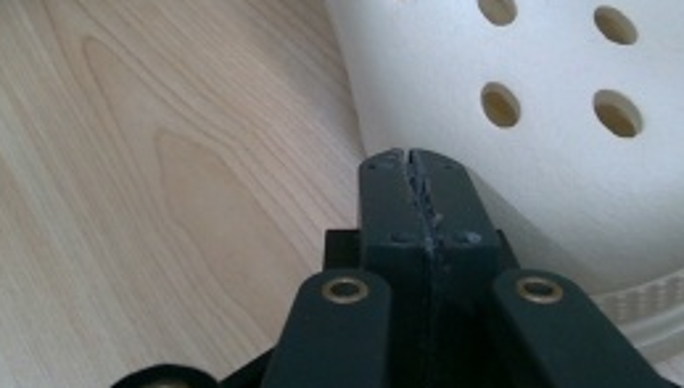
the point at column 484, row 75 distance from lens: 4.1 in.
the point at column 389, row 72 distance to camera: 4.7 in.
range to the point at column 569, row 93: 3.8 in.
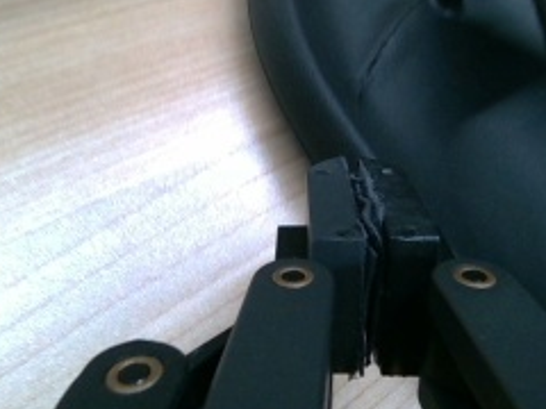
the point at column 440, row 364 distance from lens: 3.0 in.
the point at column 19, row 226 distance to camera: 4.5 in.
range to the point at column 178, row 60: 5.5 in.
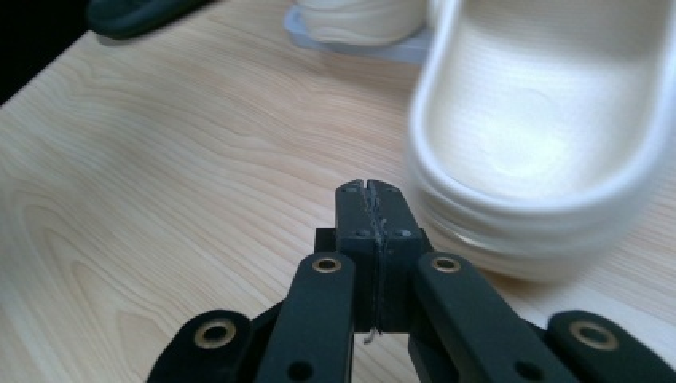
the point at column 526, row 66 distance from lens: 7.2 in.
the point at column 297, row 63 distance to camera: 10.1 in.
range to the point at column 78, row 251: 8.8 in.
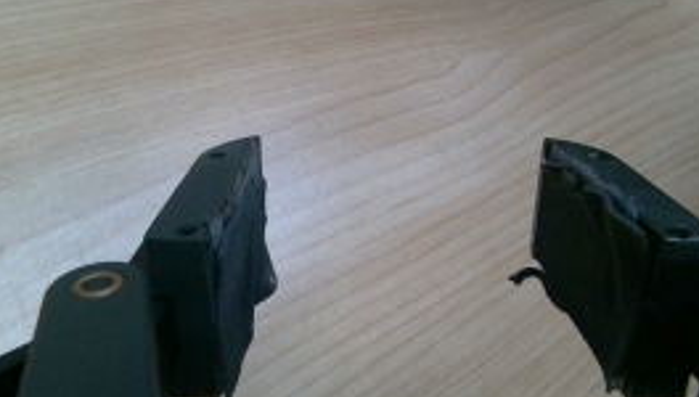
the point at column 3, row 93 distance from lens: 5.7 in.
the point at column 281, row 305 distance to camera: 6.1 in.
range to the point at column 395, row 78: 7.9 in.
